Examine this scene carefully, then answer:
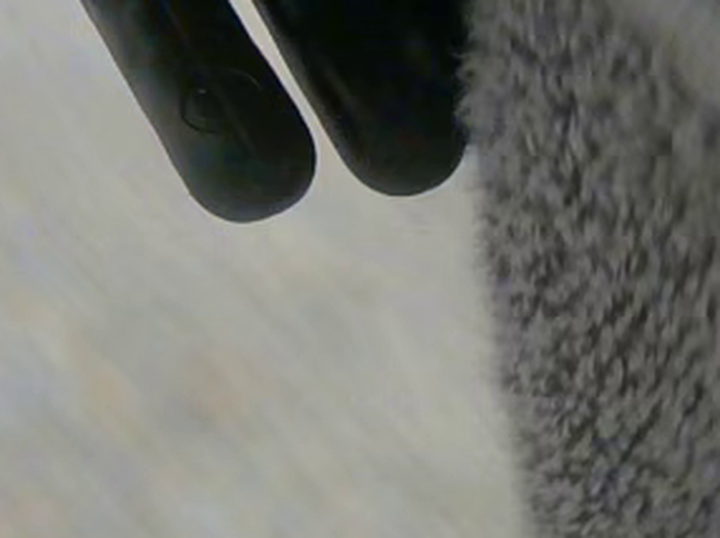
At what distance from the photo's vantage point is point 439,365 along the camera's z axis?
0.644m

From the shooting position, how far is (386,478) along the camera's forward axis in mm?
633

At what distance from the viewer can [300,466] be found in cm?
63.6

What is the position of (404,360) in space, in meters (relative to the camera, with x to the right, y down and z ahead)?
(0.030, 0.059, 0.645)

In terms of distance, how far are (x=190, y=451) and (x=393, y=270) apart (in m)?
0.168

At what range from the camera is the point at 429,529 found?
0.628m

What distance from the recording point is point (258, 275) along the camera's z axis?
0.656m

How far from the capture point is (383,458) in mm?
635

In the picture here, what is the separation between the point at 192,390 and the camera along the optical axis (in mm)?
645

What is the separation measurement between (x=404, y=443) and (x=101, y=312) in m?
0.207

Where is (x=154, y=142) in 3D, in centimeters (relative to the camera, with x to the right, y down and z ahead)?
(-13.2, -8.4, 67.0)

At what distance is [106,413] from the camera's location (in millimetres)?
644

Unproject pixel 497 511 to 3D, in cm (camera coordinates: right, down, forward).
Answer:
(8.8, 15.3, 62.8)

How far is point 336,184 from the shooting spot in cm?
66.4
